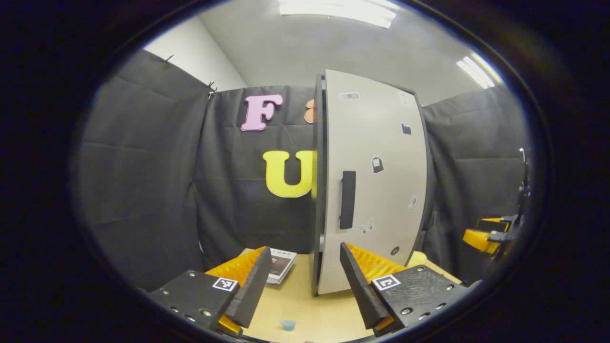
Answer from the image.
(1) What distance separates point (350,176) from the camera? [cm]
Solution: 34 centimetres.
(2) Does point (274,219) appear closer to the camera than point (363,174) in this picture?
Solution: No.
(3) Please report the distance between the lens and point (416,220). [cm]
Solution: 40 centimetres.
